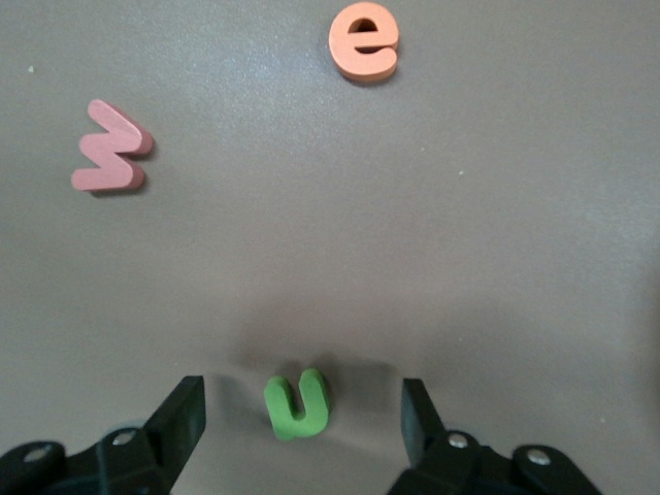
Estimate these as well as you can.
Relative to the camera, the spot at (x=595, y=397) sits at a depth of 15.3 cm.
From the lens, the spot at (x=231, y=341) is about 16.3 cm away.
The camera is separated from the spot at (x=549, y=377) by 15.4 cm.
